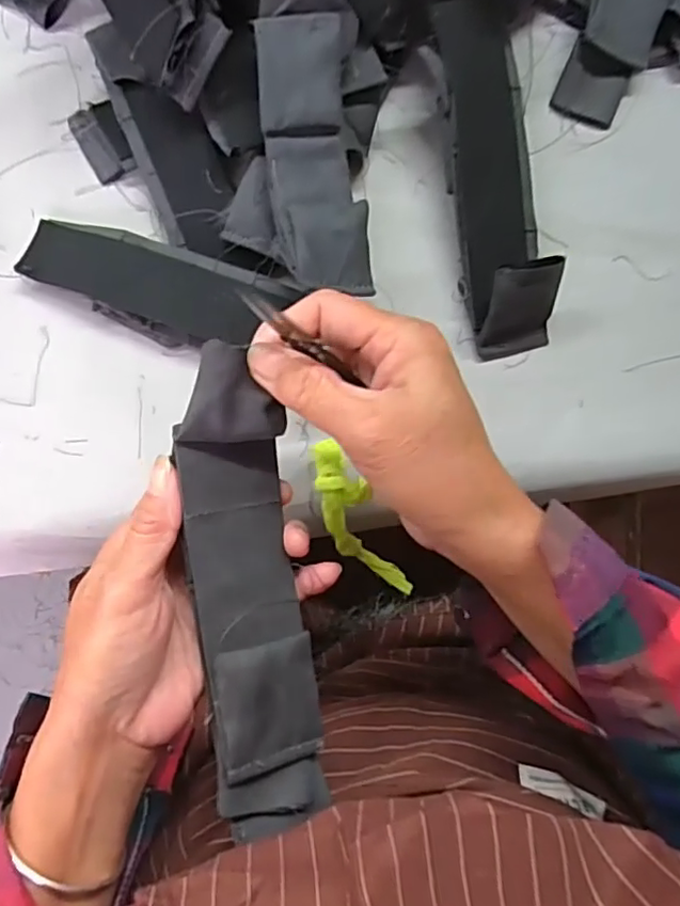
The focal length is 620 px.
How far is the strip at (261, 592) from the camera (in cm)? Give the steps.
Edges: (214, 342), (276, 834)
True span ≈ 21.1 cm
Apparent span = √((276 − 214)² + (834 − 342)²) = 496 px
Distance = focal length × true span ÷ apparent span = 620 × 21.1 ÷ 496 = 26.4 cm
